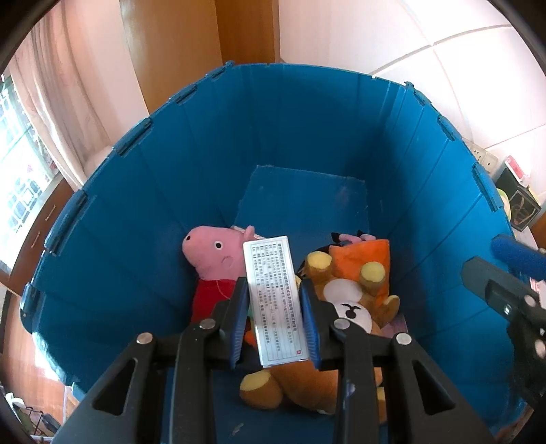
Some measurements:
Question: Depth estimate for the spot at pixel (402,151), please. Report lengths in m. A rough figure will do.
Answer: approx. 0.32 m

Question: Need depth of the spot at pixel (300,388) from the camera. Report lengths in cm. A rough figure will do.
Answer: approx. 13 cm

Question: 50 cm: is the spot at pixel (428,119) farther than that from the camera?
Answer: no

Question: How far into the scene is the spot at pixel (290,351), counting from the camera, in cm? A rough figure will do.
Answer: approx. 9 cm

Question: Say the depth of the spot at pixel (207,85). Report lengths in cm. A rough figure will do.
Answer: approx. 28 cm

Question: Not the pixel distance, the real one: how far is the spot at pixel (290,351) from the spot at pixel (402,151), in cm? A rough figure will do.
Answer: approx. 39 cm

